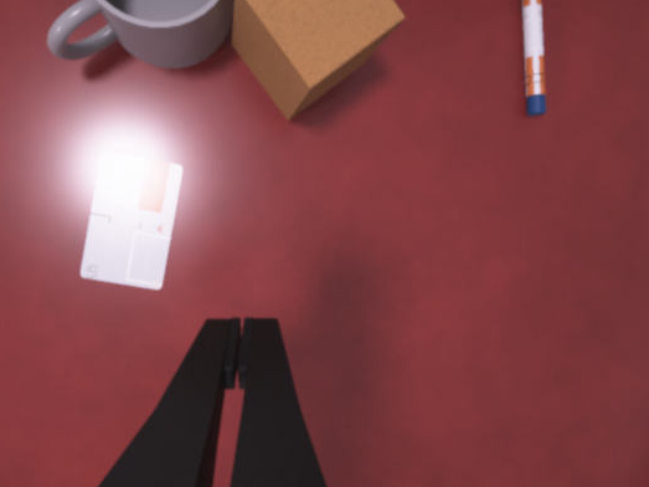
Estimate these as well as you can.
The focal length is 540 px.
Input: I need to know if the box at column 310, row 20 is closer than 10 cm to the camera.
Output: no
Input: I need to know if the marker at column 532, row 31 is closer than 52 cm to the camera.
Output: yes
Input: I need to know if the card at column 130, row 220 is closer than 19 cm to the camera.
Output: no
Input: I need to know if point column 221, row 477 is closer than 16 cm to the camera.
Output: no
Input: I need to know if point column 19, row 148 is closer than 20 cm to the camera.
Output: no
